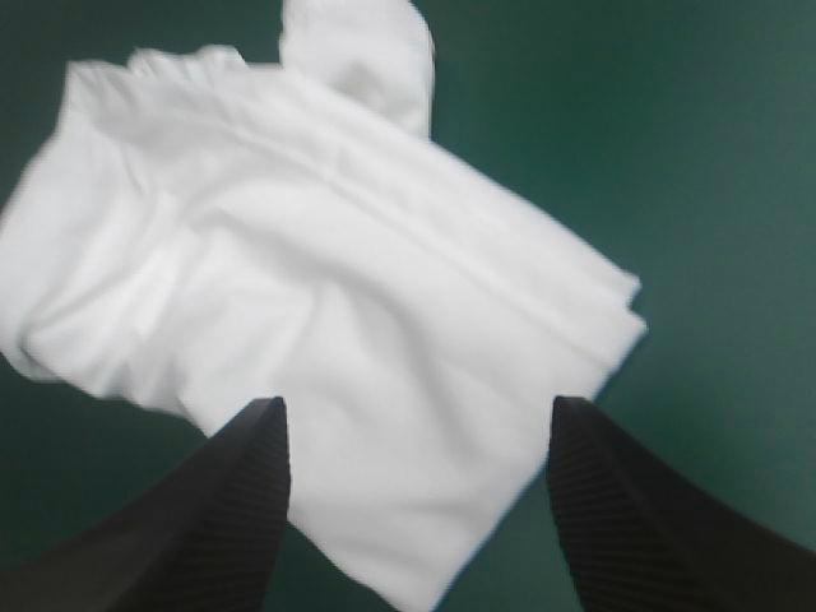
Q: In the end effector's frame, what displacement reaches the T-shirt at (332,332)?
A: Move the gripper 3.4cm left, 4.6cm down and 14.4cm forward.
